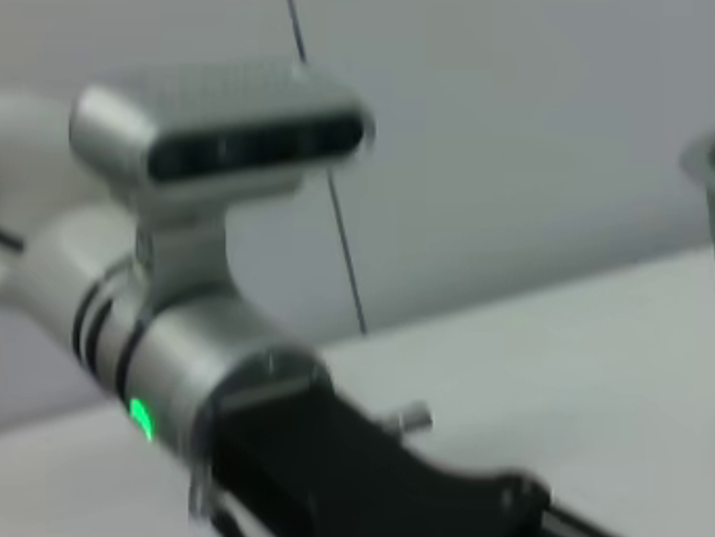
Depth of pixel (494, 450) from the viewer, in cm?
66 centimeters
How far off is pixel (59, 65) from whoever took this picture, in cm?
76 centimeters
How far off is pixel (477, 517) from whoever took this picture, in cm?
39 centimeters
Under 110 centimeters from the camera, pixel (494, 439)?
yep
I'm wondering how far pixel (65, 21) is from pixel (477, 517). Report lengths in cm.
48 centimeters
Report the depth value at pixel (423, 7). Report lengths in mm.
800 millimeters
